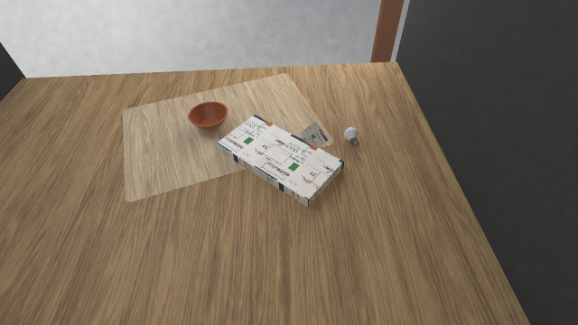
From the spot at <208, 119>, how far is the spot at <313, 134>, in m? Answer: 0.26 metres.
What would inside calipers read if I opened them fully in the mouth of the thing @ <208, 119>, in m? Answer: 0.08 metres.
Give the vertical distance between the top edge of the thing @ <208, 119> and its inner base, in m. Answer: 0.03 metres.
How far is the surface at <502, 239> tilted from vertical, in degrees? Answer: 0 deg.
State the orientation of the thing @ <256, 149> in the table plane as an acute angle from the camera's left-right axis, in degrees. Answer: 39 deg.
